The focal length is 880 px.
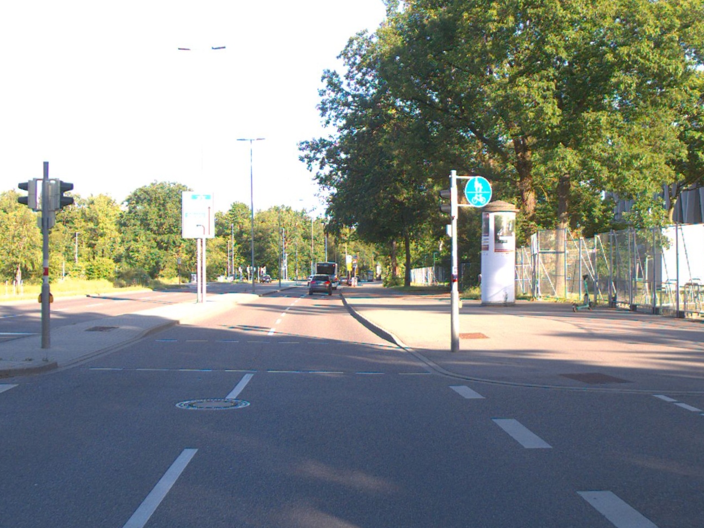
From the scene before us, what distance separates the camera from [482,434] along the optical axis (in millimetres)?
8311

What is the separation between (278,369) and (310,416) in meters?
5.06

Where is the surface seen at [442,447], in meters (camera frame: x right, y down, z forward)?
(0.79, 1.53, 7.73)

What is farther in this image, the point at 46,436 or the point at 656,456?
the point at 46,436

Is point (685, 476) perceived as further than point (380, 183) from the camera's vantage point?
No

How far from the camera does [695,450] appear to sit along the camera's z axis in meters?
7.51

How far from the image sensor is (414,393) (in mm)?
11314

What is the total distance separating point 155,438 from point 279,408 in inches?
78.5

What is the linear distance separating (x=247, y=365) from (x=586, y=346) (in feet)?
22.7

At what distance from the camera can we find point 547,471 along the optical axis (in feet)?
22.4

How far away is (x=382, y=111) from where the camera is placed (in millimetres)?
67871

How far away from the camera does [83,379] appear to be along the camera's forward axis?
1248 cm

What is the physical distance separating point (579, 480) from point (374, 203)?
200 feet

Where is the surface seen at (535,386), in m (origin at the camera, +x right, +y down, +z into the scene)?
(2.47, 1.58, 11.93)

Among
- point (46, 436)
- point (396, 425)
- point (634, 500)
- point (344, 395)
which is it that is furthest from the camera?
point (344, 395)

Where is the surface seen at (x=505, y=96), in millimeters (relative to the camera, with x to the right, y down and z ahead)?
(7492, -7809, 43309)

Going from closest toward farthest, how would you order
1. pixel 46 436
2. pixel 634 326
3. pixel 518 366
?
pixel 46 436
pixel 518 366
pixel 634 326

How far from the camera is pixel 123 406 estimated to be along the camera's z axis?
33.3ft

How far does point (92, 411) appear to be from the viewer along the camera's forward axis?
32.2 ft

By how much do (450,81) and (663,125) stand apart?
482 inches

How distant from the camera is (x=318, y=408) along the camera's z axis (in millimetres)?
9897

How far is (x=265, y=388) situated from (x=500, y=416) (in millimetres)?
3657

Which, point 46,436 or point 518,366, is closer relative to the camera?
point 46,436
